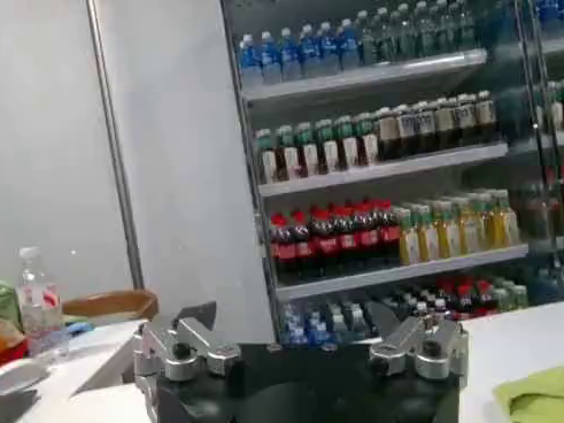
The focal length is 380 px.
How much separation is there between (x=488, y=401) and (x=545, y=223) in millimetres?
1100

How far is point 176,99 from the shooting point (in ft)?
5.97

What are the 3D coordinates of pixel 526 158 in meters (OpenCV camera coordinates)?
(0.812, -0.177, 1.274)

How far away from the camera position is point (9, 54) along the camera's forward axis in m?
1.79

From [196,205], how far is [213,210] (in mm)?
83

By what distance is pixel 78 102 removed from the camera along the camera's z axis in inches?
71.03

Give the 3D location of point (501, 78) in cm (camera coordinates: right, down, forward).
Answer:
(75.7, -45.8, 132.5)

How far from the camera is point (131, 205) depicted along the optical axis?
71.33 inches

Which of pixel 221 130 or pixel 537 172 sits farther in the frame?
pixel 221 130

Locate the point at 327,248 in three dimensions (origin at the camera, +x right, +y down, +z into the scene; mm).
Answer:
(155, 127, 1292)

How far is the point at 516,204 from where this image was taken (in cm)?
135.2

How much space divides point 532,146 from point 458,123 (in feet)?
0.78

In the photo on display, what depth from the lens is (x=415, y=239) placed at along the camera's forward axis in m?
1.31

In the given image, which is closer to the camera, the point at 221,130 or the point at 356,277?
the point at 356,277

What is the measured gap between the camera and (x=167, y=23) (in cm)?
181.8

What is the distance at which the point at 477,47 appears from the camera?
1.38 metres

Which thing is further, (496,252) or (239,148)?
(239,148)

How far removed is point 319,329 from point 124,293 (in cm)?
83.7

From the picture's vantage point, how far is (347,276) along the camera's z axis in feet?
4.19

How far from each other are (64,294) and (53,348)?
124.0cm

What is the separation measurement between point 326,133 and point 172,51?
0.98 meters
